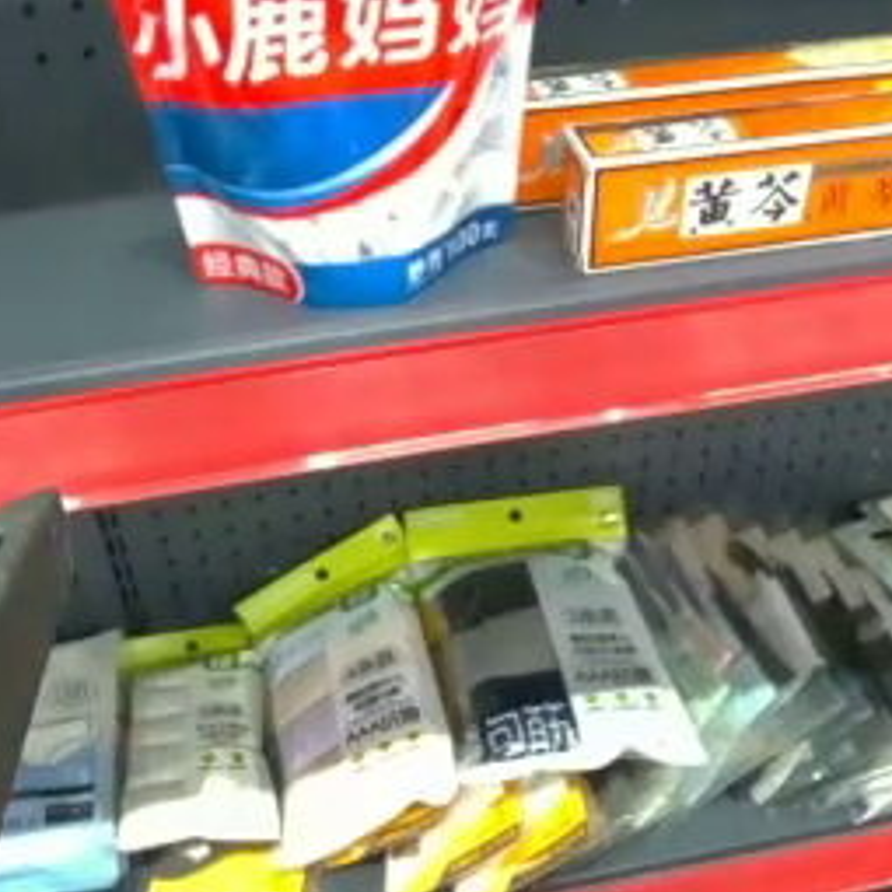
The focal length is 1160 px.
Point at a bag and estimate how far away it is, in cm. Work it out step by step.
Pixel: (334, 99)
Edges: (152, 124), (519, 124)
Span in the image = 519 − 152 = 367 px
Actual span ≈ 12.8 cm
Depth = focal length × actual span / span in the image = 1160 × 12.8 / 367 = 40.5 cm
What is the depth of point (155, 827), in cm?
70.7
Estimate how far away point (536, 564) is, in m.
0.76
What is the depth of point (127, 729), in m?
0.77
